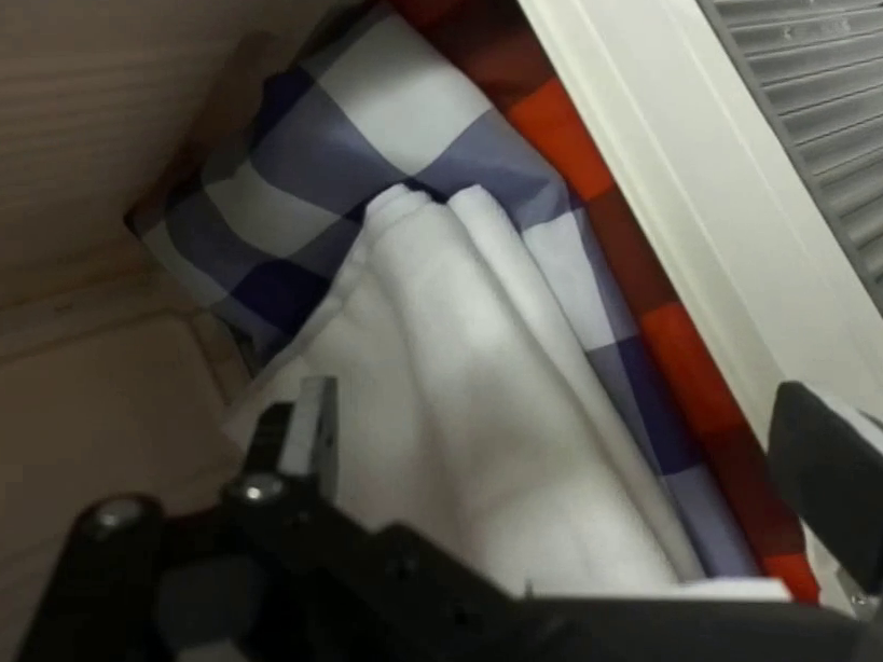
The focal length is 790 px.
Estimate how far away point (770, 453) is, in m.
0.164
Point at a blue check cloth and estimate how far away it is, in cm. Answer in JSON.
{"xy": [375, 120], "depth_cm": 27.0}
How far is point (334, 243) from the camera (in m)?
0.306
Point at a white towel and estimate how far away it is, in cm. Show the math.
Pixel: (491, 456)
Edges: (327, 294), (684, 534)
Span in the image = √((684 − 327)² + (534 − 294)²) = 430 px
True span ≈ 15.1 cm
Distance from the camera = focal length × true span / span in the image = 790 × 15.1 / 430 = 27.7 cm
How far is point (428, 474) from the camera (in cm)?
28.1
